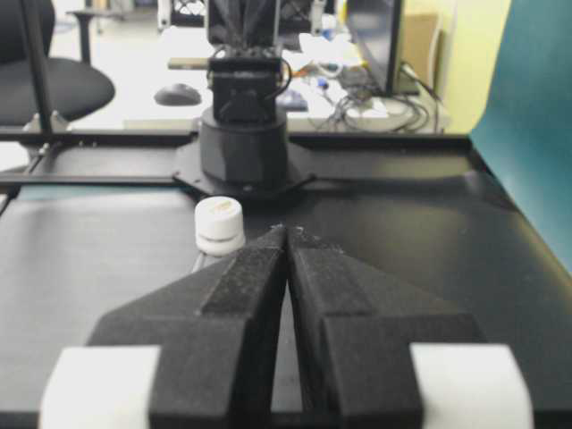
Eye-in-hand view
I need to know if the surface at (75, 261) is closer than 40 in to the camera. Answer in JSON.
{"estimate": true}
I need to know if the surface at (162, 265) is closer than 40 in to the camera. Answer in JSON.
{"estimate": true}
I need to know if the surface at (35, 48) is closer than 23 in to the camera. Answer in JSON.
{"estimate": false}
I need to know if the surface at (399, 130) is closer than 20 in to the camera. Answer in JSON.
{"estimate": false}
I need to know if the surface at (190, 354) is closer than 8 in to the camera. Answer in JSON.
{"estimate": true}
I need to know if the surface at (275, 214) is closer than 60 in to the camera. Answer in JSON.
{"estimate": true}
